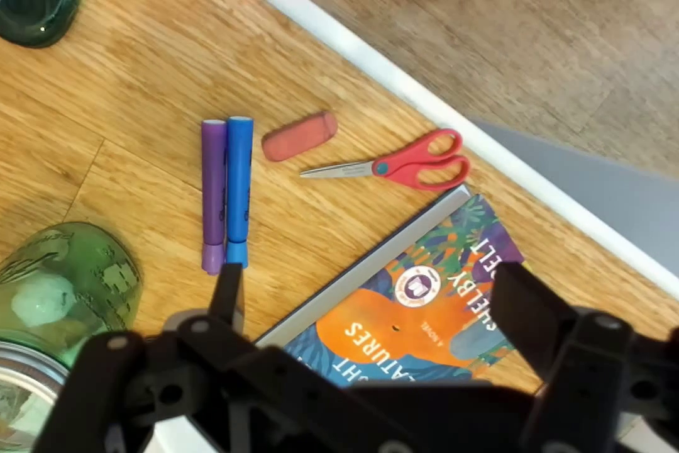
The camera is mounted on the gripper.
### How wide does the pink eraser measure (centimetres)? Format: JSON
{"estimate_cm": 2.2}

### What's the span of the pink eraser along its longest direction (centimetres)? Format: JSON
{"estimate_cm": 5.8}

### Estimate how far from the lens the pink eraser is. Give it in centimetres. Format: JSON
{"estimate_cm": 33.2}

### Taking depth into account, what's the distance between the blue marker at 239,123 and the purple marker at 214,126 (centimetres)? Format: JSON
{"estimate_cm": 1.8}

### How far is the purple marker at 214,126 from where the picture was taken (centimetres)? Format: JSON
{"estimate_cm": 31.7}

